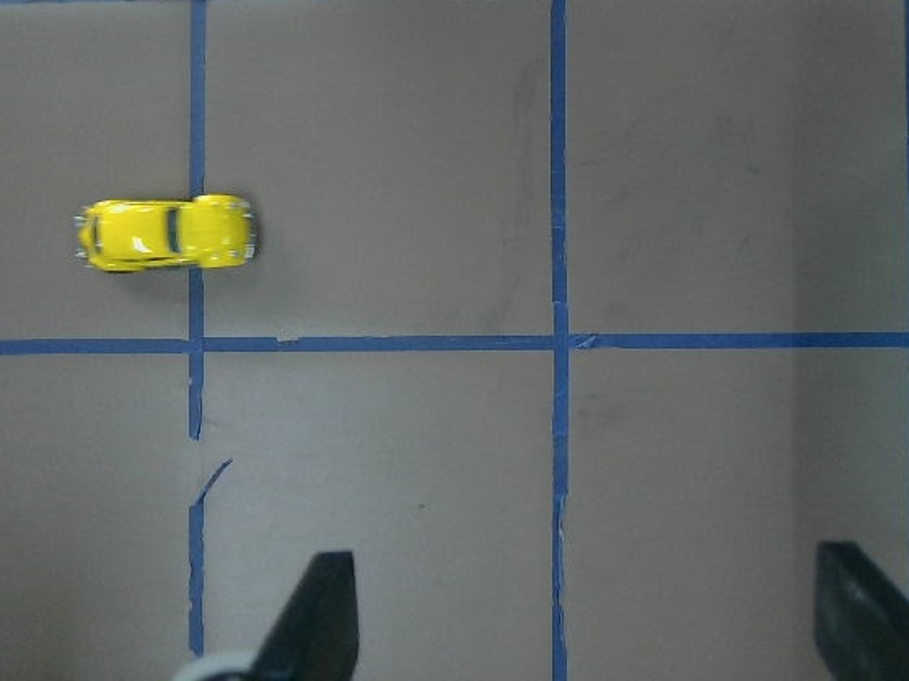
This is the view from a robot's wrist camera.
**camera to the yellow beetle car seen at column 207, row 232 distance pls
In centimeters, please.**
It's roughly 48.7 cm from the lens.

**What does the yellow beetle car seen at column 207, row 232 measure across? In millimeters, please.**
Around 42 mm across.

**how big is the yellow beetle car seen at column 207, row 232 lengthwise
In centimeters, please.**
Around 11.7 cm long.

